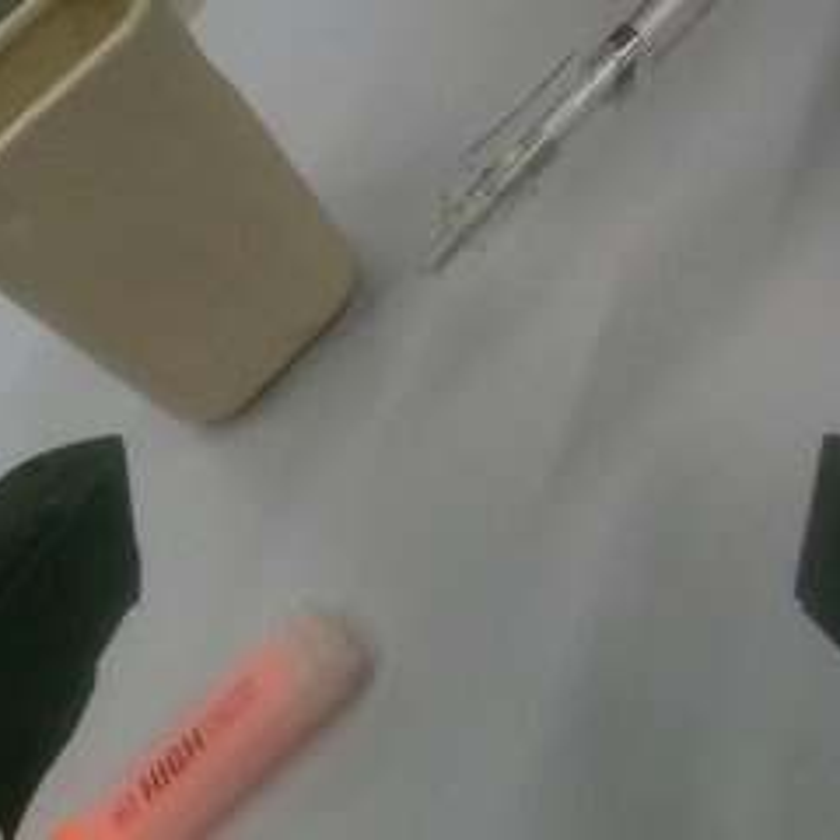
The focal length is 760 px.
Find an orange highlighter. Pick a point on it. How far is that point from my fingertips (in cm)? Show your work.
Where the fingertips would meet: pixel (453, 471), depth ≈ 11.4 cm
Orange highlighter: pixel (225, 736), depth ≈ 17.6 cm
Ahead = object depth - fingertip depth = 17.6 - 11.4 = 6.2 cm
Right of the fingertips ≈ -4.8 cm
Down from the fingertips ≈ 6.6 cm
Straight-line distance = √(ahead² + right² + down²) = √(6.2² + (-4.8)² + 6.6²) = 10.2 cm
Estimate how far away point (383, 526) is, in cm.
20.3
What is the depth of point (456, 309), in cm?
23.1
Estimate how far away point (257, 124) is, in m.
0.203
